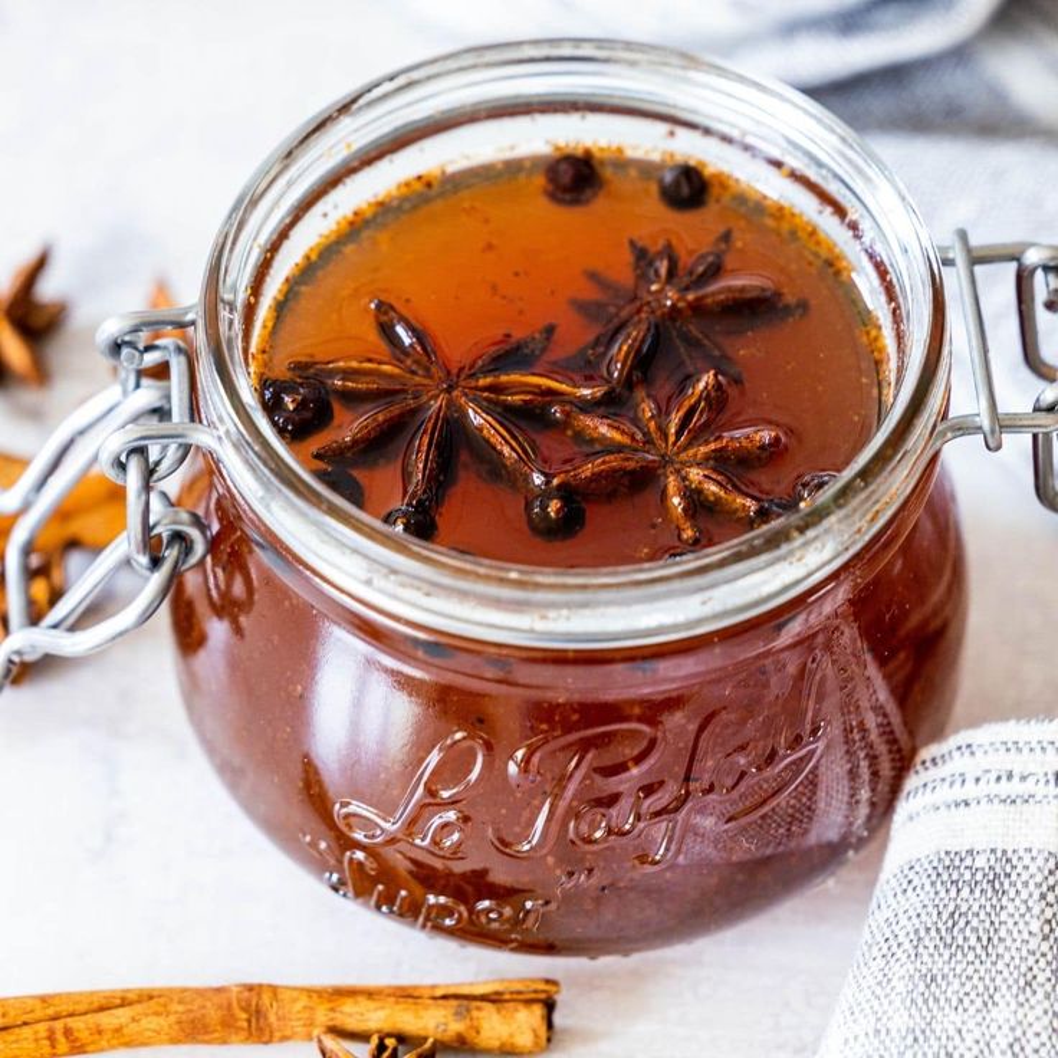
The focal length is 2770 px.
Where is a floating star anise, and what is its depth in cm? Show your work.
Pixel: (444, 408)
Opposite edges: (289, 368), (603, 394)
Size in the image = sqrt((603 - 289)^2 + (394 - 368)^2) = 315 px
Physical size: about 4.1 cm
Depth = focal length * physical size / size in the image = 2770 * 4.1 / 315 = 36.1 cm
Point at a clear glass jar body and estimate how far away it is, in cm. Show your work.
Pixel: (569, 667)
Opposite edges: (555, 948), (591, 42)
Size in the image = sqrt((591 - 555)^2 + (948 - 42)^2) = 907 px
Physical size: about 11.6 cm
Depth = focal length * physical size / size in the image = 2770 * 11.6 / 907 = 35.4 cm
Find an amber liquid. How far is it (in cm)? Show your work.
Pixel: (525, 288)
Opposite edges: (275, 305), (874, 370)
Size in the image = sqrt((874 - 275)^2 + (370 - 305)^2) = 603 px
Physical size: about 8.2 cm
Depth = focal length * physical size / size in the image = 2770 * 8.2 / 603 = 37.7 cm
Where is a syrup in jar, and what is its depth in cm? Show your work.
Pixel: (571, 463)
Opposite edges: (548, 946), (594, 153)
Size in the image = sqrt((594 - 548)^2 + (946 - 153)^2) = 794 px
Physical size: about 10.3 cm
Depth = focal length * physical size / size in the image = 2770 * 10.3 / 794 = 35.9 cm
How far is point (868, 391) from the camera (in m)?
0.366
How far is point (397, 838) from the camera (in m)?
0.359
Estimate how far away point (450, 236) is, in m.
0.384
